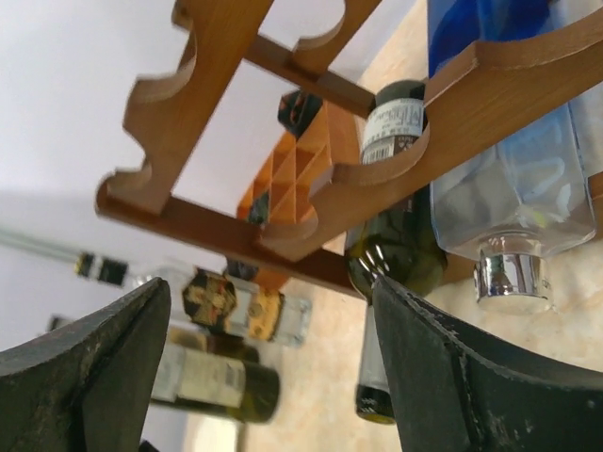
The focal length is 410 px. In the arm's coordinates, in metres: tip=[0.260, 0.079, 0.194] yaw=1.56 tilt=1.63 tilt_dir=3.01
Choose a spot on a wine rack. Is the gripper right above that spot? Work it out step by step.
Wine rack: at (536, 71)
Where the gripper would land: (590, 395)
Offset right in the picture ~ 0.099 m (as if seen from straight overhead; perspective puts the point's pixel left of the landing spot)
Offset up in the picture ~ 0.040 m
Picture right, in the arm's axes = (cos(yaw), sin(yaw)) = (cos(1.56), sin(1.56)) = (0.011, 1.000)
Picture up, in the arm's axes = (-sin(yaw), cos(yaw)) = (-1.000, 0.011)
Move = offset right * picture right + offset up * picture up = 0.099 * (0.011, 1.000) + 0.040 * (-1.000, 0.011) = (-0.039, 0.099) m
Target = tip + move = (0.260, 0.079) + (-0.039, 0.099) = (0.221, 0.178) m
Length of the move = sqrt((-0.039)**2 + 0.099**2) = 0.106 m
Lined up (within 0.02 m)? 0.106 >= 0.02, so no
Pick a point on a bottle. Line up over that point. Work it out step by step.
Bottle: at (511, 200)
Where the gripper would land: (590, 395)
Offset right in the picture ~ 0.050 m (as if seen from straight overhead; perspective puts the point's pixel left of the landing spot)
Offset up in the picture ~ 0.055 m
Picture right, in the arm's axes = (cos(yaw), sin(yaw)) = (cos(1.56), sin(1.56)) = (0.011, 1.000)
Picture up, in the arm's axes = (-sin(yaw), cos(yaw)) = (-1.000, 0.011)
Move = offset right * picture right + offset up * picture up = 0.050 * (0.011, 1.000) + 0.055 * (-1.000, 0.011) = (-0.054, 0.051) m
Target = tip + move = (0.260, 0.079) + (-0.054, 0.051) = (0.206, 0.130) m
Length of the move = sqrt((-0.054)**2 + 0.051**2) = 0.074 m
Already lined up (within 0.02 m)? 0.074 >= 0.02, so no
